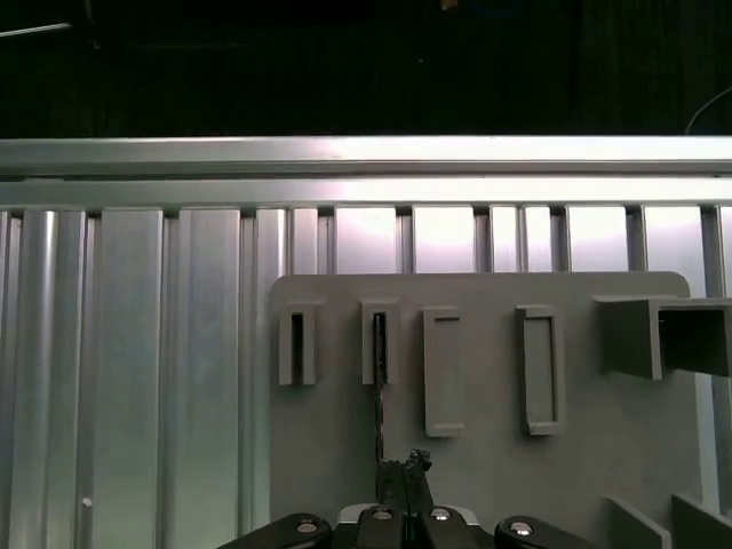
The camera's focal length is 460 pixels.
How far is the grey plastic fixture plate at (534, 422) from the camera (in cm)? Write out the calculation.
Real size: about 20.7 cm
Opposite edges: (271, 409), (695, 409)
Size in the image = 695 - 271 = 424 px
Depth = focal length * real size / size in the image = 460 * 20.7 / 424 = 22.5 cm
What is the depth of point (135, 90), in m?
1.01
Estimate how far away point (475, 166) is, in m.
0.23
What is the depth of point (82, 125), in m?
1.01
